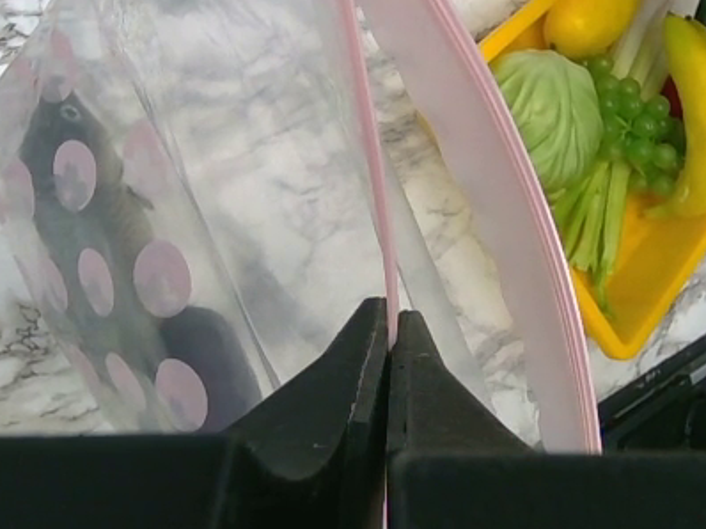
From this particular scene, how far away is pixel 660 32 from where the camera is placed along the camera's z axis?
527 millimetres

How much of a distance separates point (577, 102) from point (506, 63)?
0.174ft

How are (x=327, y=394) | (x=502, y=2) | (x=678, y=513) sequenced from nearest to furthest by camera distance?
1. (x=678, y=513)
2. (x=327, y=394)
3. (x=502, y=2)

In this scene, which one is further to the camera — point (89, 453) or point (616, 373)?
point (616, 373)

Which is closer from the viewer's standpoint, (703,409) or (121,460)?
(121,460)

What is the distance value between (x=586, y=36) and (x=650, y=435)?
0.34 metres

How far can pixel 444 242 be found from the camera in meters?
0.49

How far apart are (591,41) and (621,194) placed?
0.412 ft

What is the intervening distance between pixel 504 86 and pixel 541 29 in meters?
0.11

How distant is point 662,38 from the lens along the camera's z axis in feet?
1.72

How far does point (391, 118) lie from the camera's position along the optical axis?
473mm

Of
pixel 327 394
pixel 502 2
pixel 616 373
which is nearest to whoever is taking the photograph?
pixel 327 394

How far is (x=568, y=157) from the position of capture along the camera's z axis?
442 millimetres

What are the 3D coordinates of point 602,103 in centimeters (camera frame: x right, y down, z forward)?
(18.9, -12.2, 50.9)

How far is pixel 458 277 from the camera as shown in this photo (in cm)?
49.8

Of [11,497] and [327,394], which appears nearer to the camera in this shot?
[11,497]

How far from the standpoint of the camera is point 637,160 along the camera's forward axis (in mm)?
512

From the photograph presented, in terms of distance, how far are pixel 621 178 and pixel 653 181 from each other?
0.03m

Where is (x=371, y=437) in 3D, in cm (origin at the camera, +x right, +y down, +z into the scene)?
(0.2, 2.1, 8.6)

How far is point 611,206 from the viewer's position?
538 mm

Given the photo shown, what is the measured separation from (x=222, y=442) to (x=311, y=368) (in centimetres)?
6.8

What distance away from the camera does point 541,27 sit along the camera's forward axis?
0.51m

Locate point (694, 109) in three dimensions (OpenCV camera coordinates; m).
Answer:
(0.252, -0.115, 0.487)
